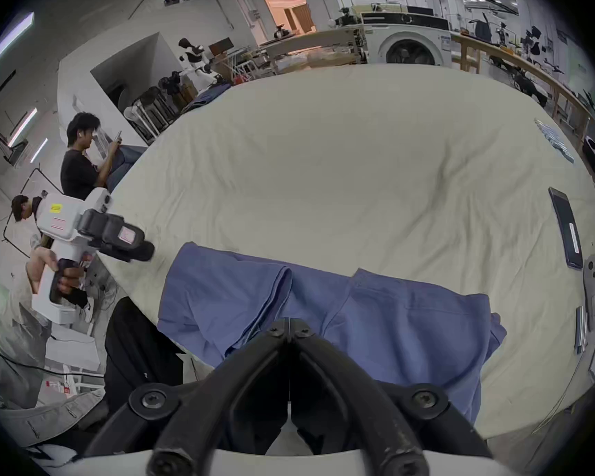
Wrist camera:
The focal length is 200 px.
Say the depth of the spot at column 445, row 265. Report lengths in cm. 19.8 centimeters
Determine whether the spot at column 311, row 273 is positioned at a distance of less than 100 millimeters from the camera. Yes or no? no
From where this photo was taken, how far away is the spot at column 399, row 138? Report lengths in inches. 12.7 inches
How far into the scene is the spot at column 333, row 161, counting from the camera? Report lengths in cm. 33.6 centimeters
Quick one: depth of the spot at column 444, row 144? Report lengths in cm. 28.4 centimeters
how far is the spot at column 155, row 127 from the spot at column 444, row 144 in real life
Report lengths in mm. 4886 millimeters
